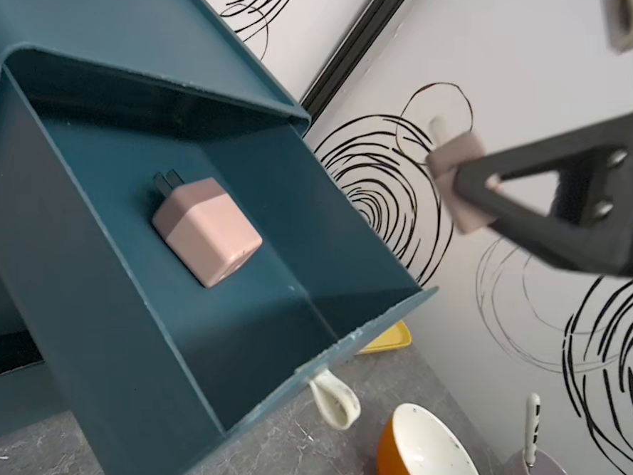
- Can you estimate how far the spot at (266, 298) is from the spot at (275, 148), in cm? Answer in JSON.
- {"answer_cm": 8.8}
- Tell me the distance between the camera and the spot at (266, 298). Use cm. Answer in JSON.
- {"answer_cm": 27.4}
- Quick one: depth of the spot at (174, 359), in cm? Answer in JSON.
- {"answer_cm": 11.7}
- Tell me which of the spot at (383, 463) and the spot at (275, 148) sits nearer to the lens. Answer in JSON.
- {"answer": "spot at (275, 148)"}
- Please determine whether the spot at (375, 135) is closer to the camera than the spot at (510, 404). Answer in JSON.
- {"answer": false}
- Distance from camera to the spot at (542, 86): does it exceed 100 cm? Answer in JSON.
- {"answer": false}
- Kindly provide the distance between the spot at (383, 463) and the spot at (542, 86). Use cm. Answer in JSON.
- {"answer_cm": 54.3}
